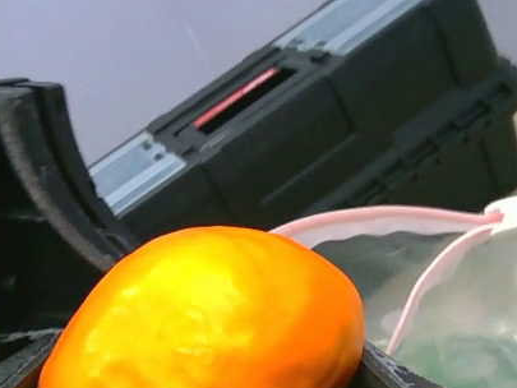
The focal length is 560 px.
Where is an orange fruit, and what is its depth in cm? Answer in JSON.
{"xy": [203, 361], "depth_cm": 9.1}
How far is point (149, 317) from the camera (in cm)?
9.8
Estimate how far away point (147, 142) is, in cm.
50.7
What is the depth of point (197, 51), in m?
0.955
